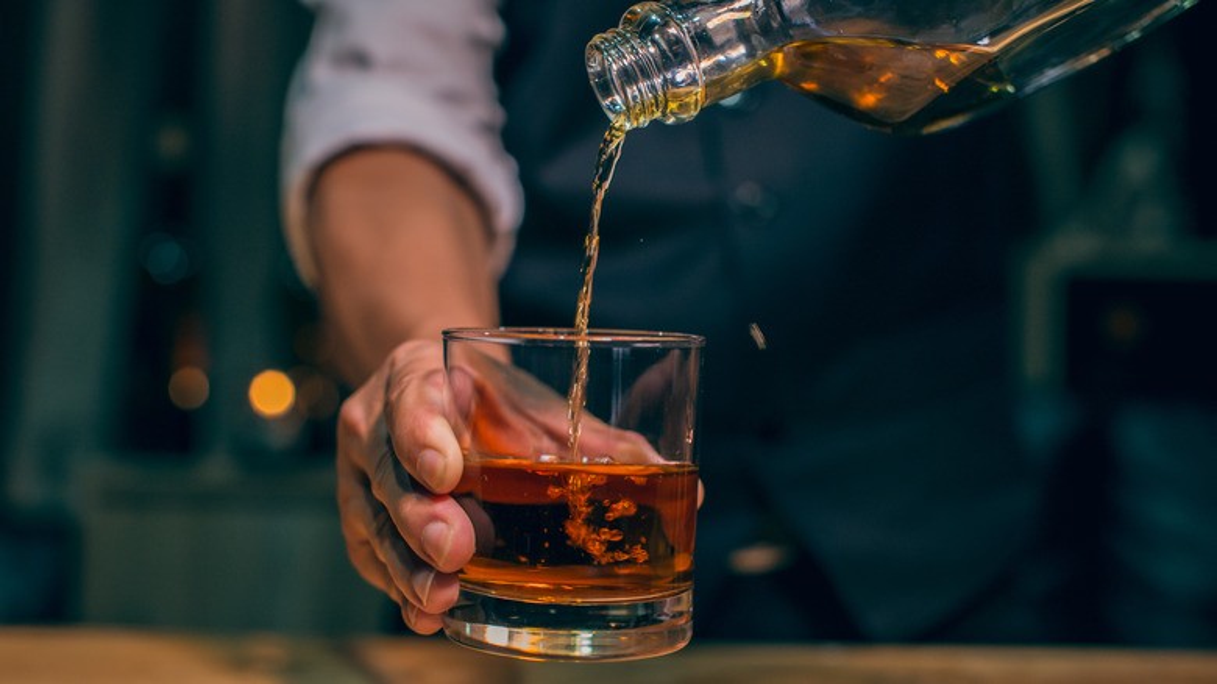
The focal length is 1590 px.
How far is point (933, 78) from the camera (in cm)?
54.9
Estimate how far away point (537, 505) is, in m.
0.488
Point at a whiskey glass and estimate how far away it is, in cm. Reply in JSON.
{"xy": [574, 491], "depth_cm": 48.7}
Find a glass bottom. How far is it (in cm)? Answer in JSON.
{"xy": [571, 628], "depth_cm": 49.1}
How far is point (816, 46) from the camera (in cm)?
53.3
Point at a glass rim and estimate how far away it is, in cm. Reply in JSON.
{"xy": [571, 336], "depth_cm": 49.0}
